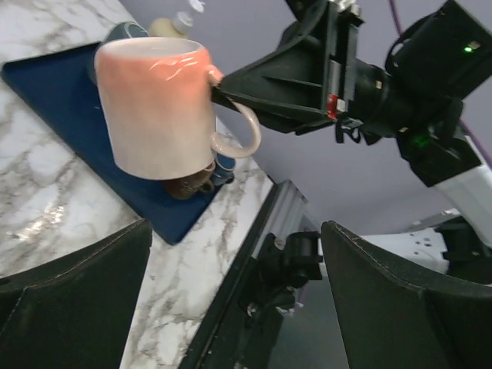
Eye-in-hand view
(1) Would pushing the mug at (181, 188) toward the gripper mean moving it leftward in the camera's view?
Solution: no
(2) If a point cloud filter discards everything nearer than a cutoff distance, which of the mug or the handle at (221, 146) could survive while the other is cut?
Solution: the mug
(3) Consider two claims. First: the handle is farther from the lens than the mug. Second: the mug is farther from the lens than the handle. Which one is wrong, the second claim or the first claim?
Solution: the first claim
